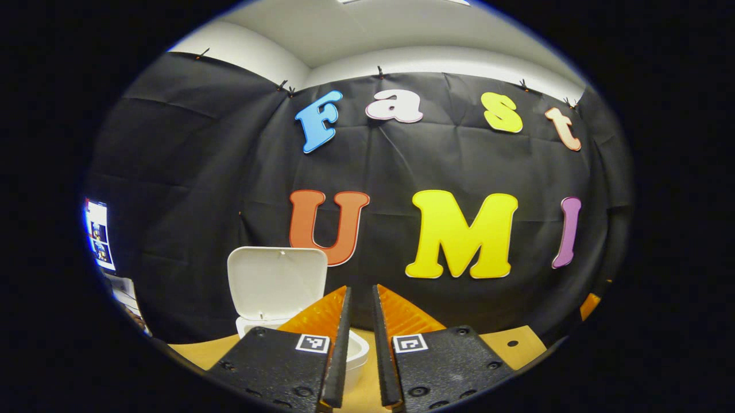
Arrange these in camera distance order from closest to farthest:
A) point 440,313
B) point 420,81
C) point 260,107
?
point 440,313
point 420,81
point 260,107

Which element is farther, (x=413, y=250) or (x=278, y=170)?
(x=278, y=170)

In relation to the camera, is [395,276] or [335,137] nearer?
[395,276]

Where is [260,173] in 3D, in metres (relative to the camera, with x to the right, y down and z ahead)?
(-0.453, -0.190, 0.677)

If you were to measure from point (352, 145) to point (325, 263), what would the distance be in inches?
19.35

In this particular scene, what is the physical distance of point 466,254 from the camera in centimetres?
46.7

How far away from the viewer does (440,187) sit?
1.695 ft

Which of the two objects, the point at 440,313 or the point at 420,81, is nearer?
the point at 440,313

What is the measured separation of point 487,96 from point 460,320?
0.944 meters

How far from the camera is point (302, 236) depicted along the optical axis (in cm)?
61.5

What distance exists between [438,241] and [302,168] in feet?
1.916

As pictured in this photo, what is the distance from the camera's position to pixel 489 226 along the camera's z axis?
1.480 ft

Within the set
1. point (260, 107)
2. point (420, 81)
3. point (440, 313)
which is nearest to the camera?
point (440, 313)

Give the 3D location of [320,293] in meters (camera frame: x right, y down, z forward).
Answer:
(-0.094, 0.187, 0.329)

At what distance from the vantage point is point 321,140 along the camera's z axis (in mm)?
672

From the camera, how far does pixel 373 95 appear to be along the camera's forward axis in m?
0.628

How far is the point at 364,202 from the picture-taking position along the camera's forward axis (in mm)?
584

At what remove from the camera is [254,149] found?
2.281 feet

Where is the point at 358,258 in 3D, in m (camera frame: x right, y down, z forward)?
(-0.028, 0.166, 0.567)

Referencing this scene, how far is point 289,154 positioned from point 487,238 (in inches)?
32.48

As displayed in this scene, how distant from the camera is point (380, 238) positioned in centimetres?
55.5

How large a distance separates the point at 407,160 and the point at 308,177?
0.378m

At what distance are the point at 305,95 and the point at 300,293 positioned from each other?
3.410 feet
